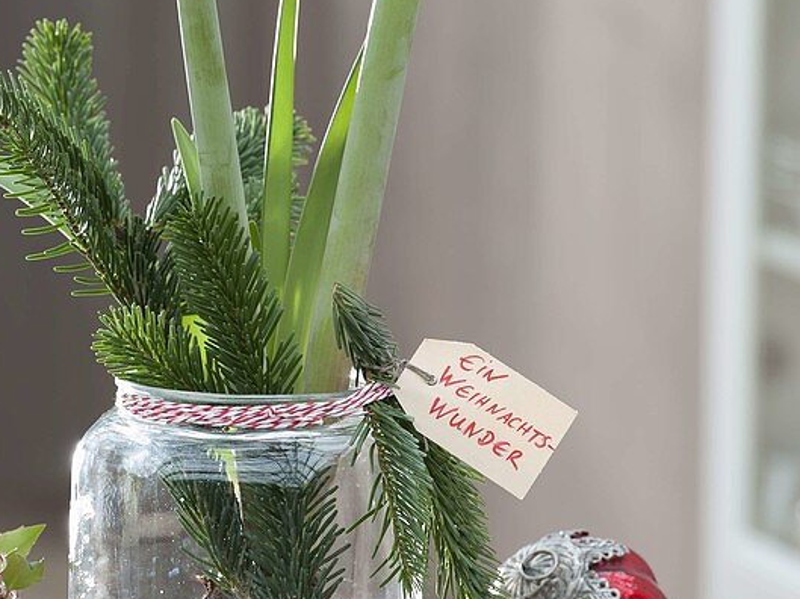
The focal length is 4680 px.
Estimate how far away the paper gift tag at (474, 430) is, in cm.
199.7
